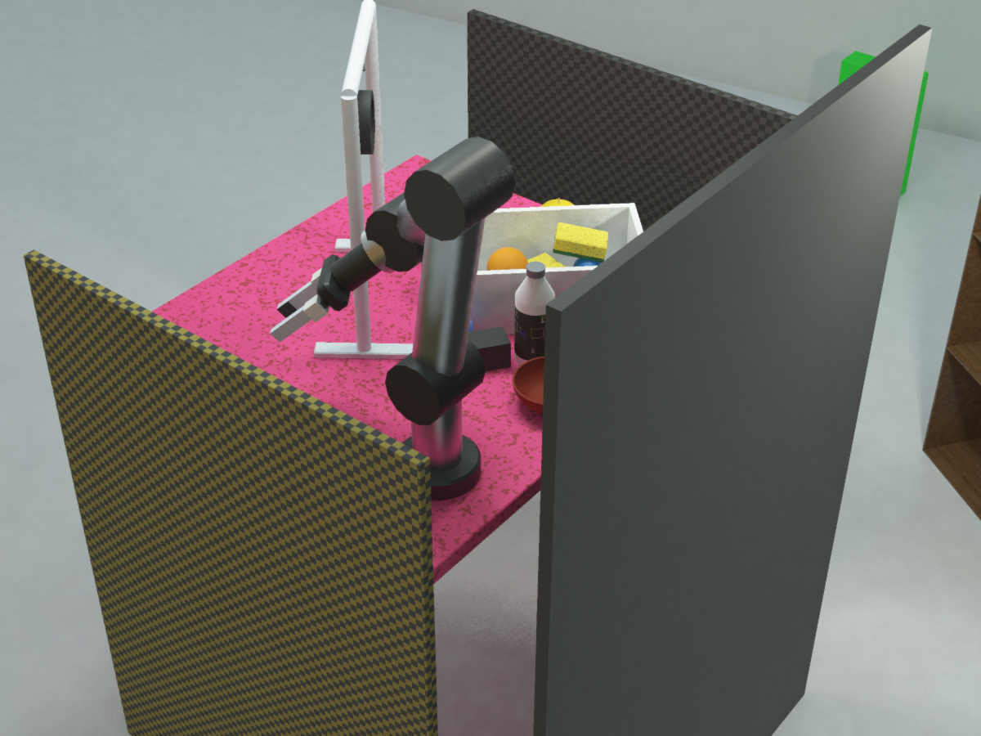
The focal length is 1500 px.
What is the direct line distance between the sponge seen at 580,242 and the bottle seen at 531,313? Approximately 0.23 m.
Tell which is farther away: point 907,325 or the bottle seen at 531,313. Probably point 907,325.
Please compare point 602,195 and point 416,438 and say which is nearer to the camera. Point 416,438.
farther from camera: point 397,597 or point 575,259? Point 575,259 is the more distant one.
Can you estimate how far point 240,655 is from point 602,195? 1.13 m
